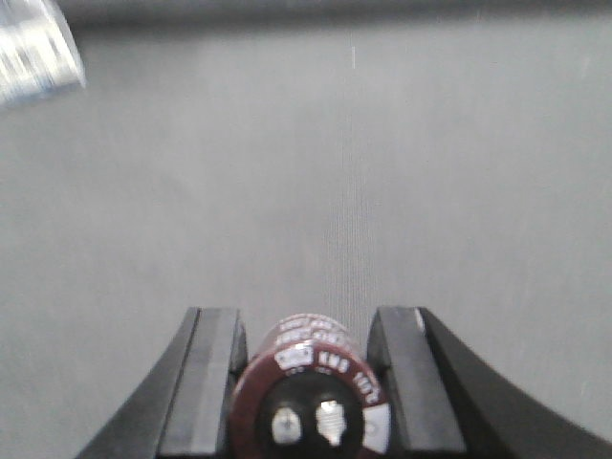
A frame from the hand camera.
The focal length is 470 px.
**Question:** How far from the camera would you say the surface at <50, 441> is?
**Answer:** about 32.3 cm

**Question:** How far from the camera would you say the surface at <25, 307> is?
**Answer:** about 40.7 cm

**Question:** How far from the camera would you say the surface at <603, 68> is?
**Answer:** about 60.7 cm

